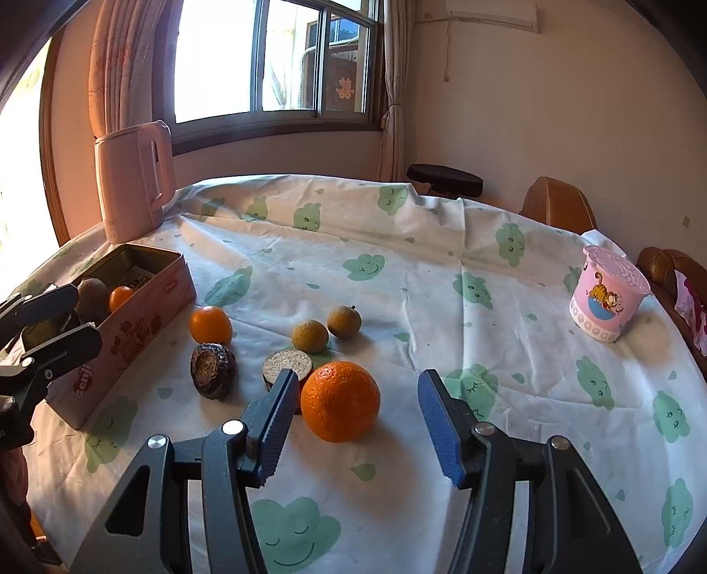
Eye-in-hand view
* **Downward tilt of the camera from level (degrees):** 35
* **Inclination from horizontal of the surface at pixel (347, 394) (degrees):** 30
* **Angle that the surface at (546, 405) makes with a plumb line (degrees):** 90
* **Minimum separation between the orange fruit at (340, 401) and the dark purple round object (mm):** 51
